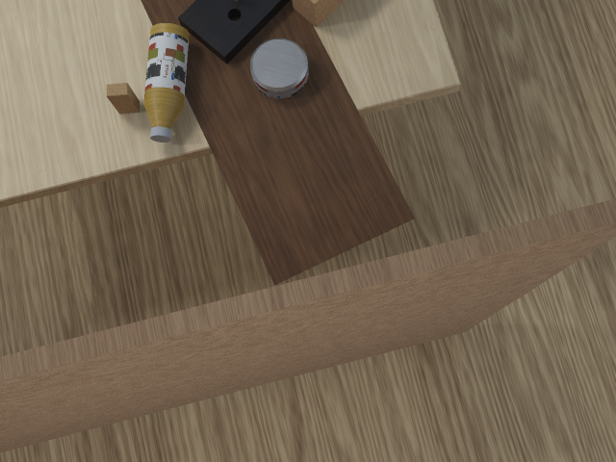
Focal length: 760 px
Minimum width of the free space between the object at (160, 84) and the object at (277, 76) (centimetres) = 9.5
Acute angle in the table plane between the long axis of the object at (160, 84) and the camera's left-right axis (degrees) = 88
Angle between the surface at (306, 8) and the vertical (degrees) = 0
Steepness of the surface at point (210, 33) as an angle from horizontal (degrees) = 0
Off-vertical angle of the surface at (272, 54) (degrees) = 90
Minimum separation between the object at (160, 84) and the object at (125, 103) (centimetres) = 1.5
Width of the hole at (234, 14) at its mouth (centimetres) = 2.0
